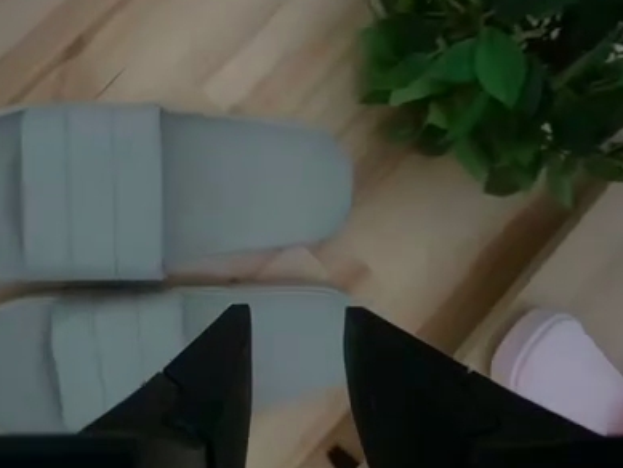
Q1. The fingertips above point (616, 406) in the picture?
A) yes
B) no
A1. A)

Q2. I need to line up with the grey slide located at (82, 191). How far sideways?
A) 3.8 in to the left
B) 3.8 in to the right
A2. A)

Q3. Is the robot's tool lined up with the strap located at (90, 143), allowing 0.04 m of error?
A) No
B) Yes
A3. A)

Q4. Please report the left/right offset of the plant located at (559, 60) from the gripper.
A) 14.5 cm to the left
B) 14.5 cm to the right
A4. B)

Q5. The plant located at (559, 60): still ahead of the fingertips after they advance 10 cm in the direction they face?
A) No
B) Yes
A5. B)

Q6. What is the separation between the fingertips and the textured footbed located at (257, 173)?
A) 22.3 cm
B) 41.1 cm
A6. A)

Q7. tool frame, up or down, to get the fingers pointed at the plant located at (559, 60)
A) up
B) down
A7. A)

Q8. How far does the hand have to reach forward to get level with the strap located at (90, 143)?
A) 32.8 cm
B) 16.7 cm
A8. B)

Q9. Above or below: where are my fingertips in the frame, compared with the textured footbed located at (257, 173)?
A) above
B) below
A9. B)

